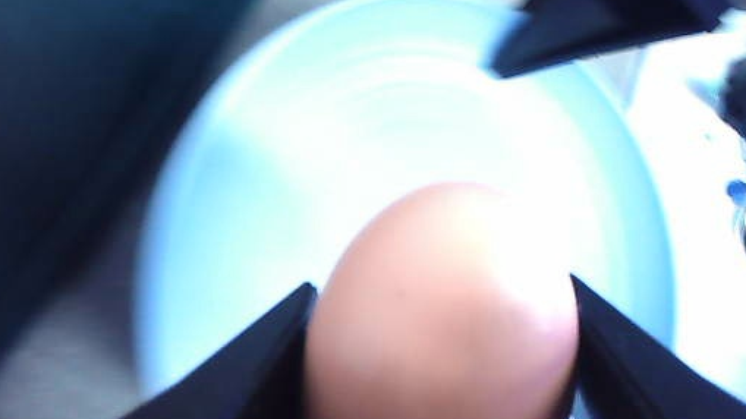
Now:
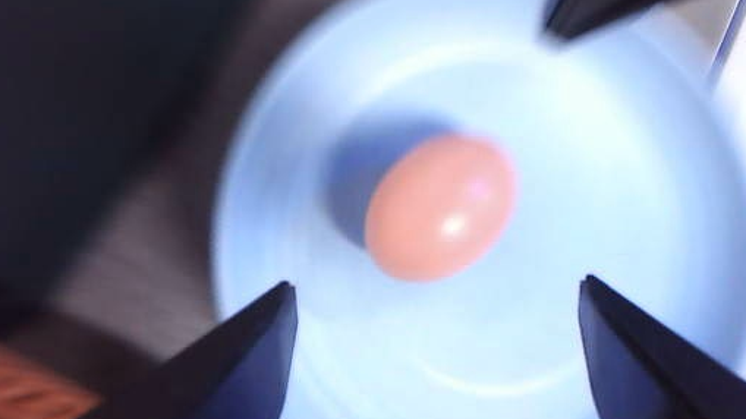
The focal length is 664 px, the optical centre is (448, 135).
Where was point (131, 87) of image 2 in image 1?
[61, 174]
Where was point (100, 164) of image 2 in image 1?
[28, 257]
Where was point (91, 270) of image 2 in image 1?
[19, 372]
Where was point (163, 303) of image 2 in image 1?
[99, 402]
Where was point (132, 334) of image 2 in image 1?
out of view
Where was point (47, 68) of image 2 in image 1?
out of view
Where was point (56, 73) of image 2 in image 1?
out of view
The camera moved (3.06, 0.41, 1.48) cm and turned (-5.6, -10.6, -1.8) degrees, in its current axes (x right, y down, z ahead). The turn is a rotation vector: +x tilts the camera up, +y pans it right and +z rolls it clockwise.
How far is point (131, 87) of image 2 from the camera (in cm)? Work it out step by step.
Same point in image 1: (61, 174)
Lens distortion: small
Corrected for the turn = (61, 174) rotated by (5.6, 10.6, 1.8) degrees = (211, 99)
Disparity in x = 211 − 131 = 80 px
Pixels from centre = 211 − 448 = -237 px
Depth = (focal length × move right − pixels from centre × move ahead) / disparity = (664 × 3.06 − (-237) × 1.48) / 80 = (2031.84 − (-350.76)) / 80 = 2382.6 / 80 = 29.8 cm
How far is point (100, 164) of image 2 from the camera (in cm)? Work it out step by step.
Same point in image 1: (28, 257)
Lens distortion: small
Corrected for the turn = (28, 257) rotated by (5.6, 10.6, 1.8) degrees = (185, 173)
Disparity in x = 185 − 100 = 85 px
Pixels from centre = 185 − 448 = -263 px
Depth = (focal length × move right − pixels from centre × move ahead) / disparity = (664 × 3.06 − (-263) × 1.48) / 85 = (2031.84 − (-389.24)) / 85 = 2421.08 / 85 = 28.5 cm
